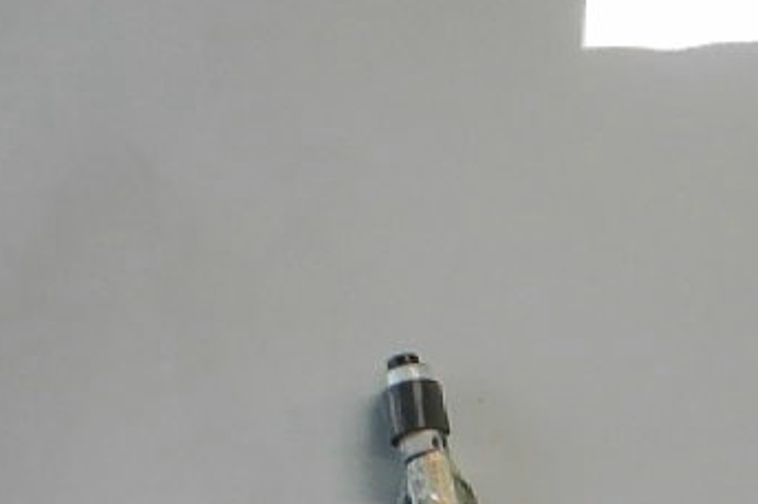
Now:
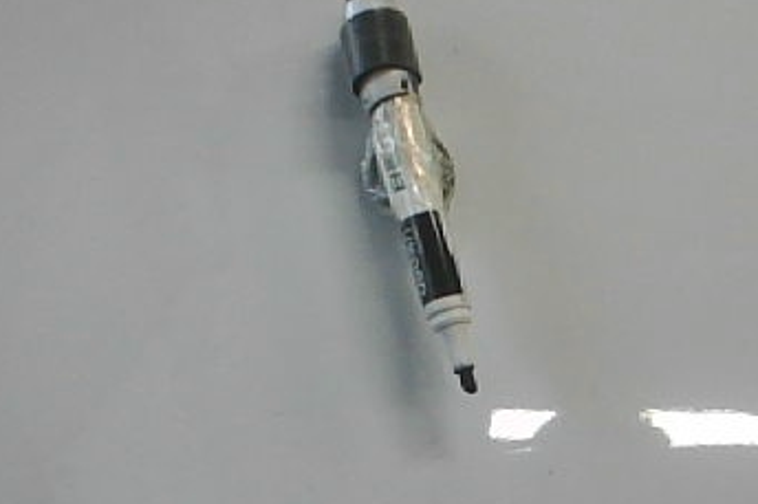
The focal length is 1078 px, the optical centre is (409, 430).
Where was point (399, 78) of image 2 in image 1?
[431, 436]
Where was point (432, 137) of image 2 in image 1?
[459, 480]
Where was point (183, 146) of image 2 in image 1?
[245, 479]
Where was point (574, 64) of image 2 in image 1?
[581, 415]
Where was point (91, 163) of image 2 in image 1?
[166, 493]
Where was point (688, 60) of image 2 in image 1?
[679, 414]
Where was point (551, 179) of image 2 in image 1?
out of view
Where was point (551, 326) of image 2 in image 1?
out of view
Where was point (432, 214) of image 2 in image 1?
out of view
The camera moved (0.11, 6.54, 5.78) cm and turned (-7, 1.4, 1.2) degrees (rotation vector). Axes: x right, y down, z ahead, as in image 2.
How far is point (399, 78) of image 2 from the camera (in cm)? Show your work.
Match in image 1: (431, 436)
Lens distortion: small
Corrected for the turn = (431, 436) rotated by (7, -1.4, -1.2) degrees = (403, 304)
Shift in y = 304 - 78 = 226 px
Pixels from centre = 304 - 430 = -126 px
Depth = (focal length × move down - pixels from centre × move ahead) / shift = (1078 × 6.54 - (-126) × 5.78) / 226 = (7050.12 - (-728.28)) / 226 = 7778.4 / 226 = 34.4 cm
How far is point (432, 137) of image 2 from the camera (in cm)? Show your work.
Match in image 1: (459, 480)
Lens distortion: small
Corrected for the turn = (459, 480) rotated by (7, -1.4, -1.2) degrees = (432, 347)
Shift in y = 347 - 137 = 210 px
Pixels from centre = 347 - 430 = -83 px
Depth = (focal length × move down - pixels from centre × move ahead) / shift = (1078 × 6.54 - (-83) × 5.78) / 210 = (7050.12 - (-479.74)) / 210 = 7529.86 / 210 = 35.9 cm
